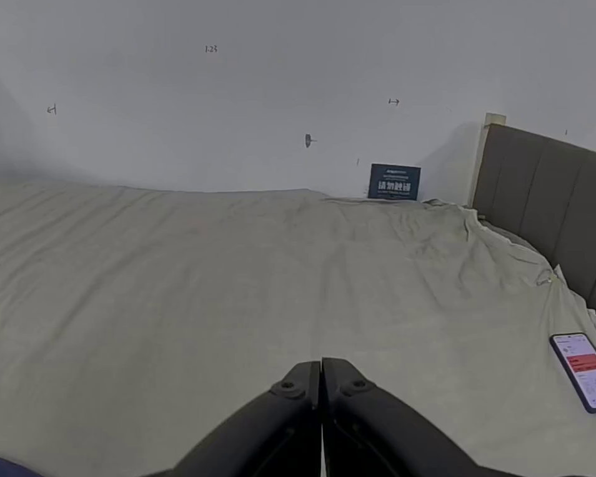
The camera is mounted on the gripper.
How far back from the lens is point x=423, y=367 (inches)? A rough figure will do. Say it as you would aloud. eighteen inches
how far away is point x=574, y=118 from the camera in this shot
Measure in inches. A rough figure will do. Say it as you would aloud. forty-two inches
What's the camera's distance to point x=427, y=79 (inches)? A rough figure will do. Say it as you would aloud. forty-one inches
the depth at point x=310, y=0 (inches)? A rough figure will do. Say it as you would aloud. thirty-seven inches
